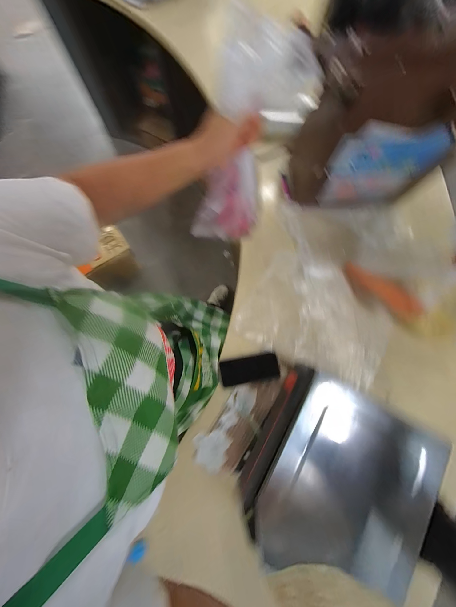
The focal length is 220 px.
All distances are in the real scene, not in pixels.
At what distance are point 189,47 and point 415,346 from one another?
1.35m

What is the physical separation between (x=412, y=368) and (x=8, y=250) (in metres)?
0.89

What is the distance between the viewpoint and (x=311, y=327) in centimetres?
62.1

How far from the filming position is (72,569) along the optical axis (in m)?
0.17

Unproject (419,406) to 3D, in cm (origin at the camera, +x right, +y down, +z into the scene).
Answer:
(50.3, 27.2, 58.4)

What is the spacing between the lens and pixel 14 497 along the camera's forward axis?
0.15m

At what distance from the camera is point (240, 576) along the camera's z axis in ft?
1.31

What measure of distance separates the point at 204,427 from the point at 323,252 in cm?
57.7

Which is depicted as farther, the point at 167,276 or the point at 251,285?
the point at 167,276

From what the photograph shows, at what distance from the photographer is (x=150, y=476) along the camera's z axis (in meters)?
0.24

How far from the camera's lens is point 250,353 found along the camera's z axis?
0.60 m

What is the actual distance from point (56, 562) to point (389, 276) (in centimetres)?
71.6

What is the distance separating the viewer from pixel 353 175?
542mm

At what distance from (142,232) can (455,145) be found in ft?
4.33

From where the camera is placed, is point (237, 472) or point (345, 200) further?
point (345, 200)

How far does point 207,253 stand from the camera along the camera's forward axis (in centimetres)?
143.5

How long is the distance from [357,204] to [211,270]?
963 mm

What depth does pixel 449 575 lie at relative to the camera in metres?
0.40

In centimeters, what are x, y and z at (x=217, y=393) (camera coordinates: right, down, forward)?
(-2.7, 23.1, 57.1)

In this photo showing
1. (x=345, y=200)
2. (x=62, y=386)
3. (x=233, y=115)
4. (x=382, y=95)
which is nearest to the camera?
(x=62, y=386)

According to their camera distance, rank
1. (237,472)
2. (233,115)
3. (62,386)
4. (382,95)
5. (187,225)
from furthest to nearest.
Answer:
1. (187,225)
2. (237,472)
3. (382,95)
4. (233,115)
5. (62,386)

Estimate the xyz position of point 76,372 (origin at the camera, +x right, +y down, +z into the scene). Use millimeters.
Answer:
(-138, 62, 202)
